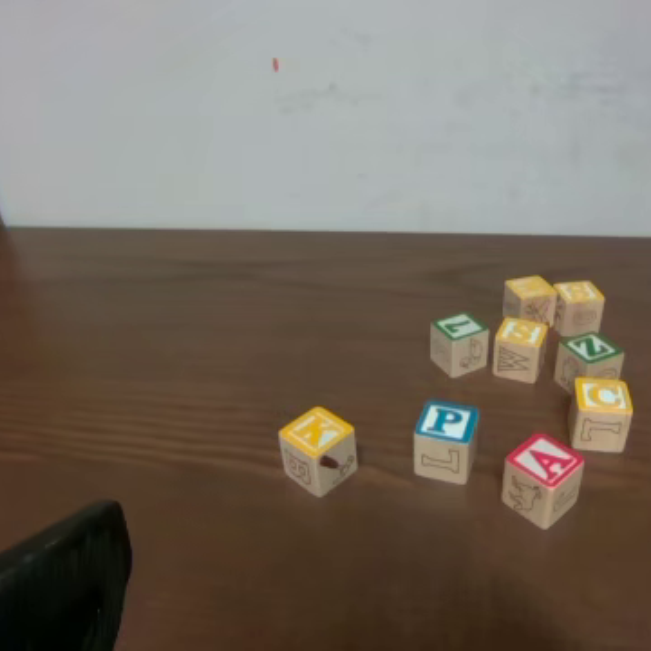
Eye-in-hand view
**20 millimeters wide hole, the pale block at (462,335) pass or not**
No.

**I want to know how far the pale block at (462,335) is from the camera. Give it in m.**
0.39 meters.

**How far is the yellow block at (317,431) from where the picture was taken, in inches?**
12 inches.

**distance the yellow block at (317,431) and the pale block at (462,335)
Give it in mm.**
125 millimeters.

